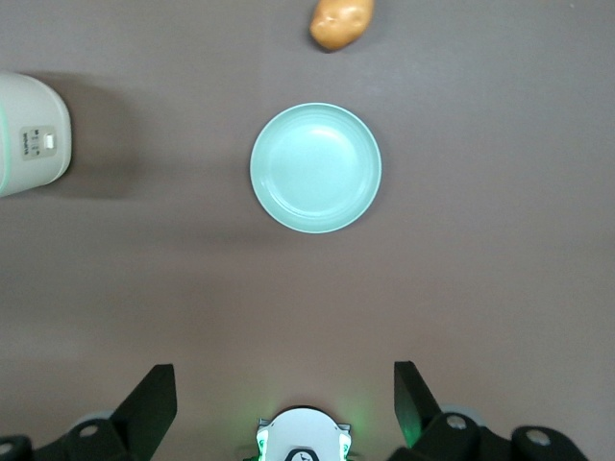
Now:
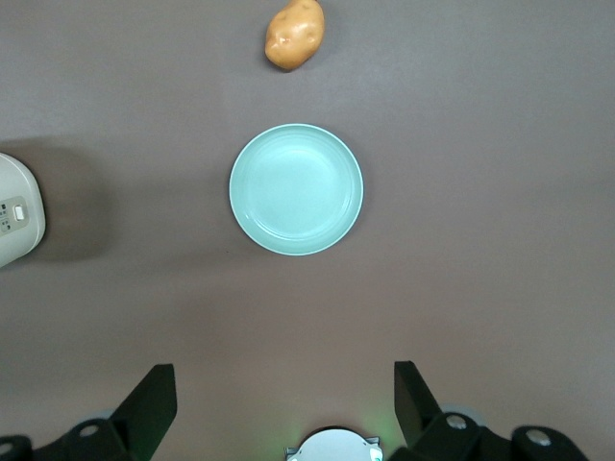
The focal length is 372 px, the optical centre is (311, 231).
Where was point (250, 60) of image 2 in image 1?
[294, 34]
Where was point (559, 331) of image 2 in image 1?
[545, 355]
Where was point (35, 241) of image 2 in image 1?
[58, 173]
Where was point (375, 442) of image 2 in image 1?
[346, 429]
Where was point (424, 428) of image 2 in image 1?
on the gripper
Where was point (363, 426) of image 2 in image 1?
[336, 411]
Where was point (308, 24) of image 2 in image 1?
[357, 8]
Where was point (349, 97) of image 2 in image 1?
[383, 87]
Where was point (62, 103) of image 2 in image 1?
[107, 45]
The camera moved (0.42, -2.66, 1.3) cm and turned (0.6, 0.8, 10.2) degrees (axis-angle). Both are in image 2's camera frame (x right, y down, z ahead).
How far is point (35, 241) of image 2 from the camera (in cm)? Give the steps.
Match in image 1: (58, 173)
Lens distortion: small
Without the rotation = (58, 173) rotated by (-0.6, -0.8, -10.2) degrees = (45, 223)
Shift in y = 223 - 241 = -18 px
Pixels from centre = 223 - 231 = -8 px
Depth = (focal length * move down - pixels from centre * move ahead) / shift = (372 * (-2.66) - (-8) * 1.3) / (-18) = (-989.52 - (-10.4)) / (-18) = -979.12 / (-18) = 54.4 cm
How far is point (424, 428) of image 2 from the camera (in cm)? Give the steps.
Match in image 1: it moves with the camera, so can't triangulate
Depth: about 10.3 cm
